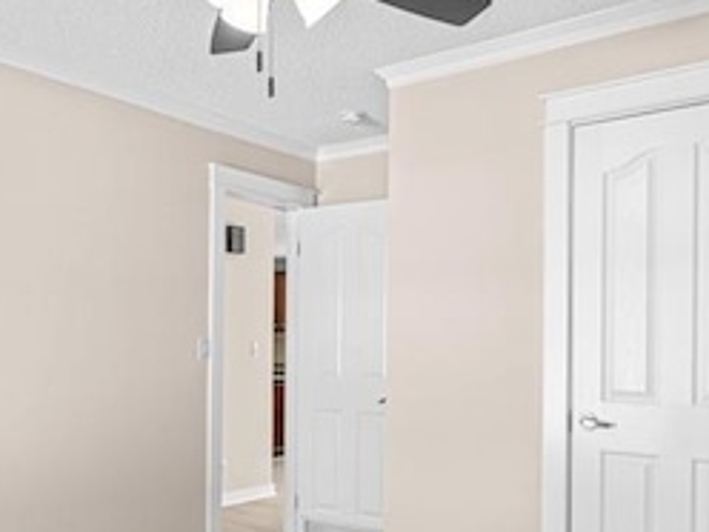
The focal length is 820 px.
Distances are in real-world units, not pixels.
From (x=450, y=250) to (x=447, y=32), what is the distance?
0.87 metres

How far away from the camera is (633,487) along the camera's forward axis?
3055 millimetres

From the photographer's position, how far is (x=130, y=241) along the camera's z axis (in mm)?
3929

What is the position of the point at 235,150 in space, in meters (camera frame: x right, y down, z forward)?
(-0.67, -0.62, 4.61)

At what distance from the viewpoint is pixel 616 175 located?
3224 millimetres

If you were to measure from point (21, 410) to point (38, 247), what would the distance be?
2.33ft

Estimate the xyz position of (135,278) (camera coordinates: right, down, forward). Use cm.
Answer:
(-108, 7, 395)

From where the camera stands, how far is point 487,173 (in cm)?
354

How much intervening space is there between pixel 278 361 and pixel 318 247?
449 centimetres

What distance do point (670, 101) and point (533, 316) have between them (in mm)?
905

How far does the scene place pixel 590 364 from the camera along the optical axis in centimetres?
319

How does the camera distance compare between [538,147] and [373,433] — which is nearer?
[538,147]

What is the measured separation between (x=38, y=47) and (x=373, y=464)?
289 centimetres

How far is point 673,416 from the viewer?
300 cm

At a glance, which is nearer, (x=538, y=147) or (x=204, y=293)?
(x=538, y=147)

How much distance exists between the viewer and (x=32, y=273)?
11.3 feet

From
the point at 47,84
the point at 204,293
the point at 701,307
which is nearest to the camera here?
the point at 701,307

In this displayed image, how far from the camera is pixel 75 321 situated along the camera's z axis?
3.63 metres

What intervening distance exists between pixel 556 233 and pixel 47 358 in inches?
86.3

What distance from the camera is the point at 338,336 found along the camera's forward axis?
5030 mm

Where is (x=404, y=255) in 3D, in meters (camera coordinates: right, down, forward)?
(0.21, -0.03, 3.74)

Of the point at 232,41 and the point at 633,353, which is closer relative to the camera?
the point at 232,41

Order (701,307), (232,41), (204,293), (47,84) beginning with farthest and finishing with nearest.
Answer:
(204,293), (47,84), (701,307), (232,41)
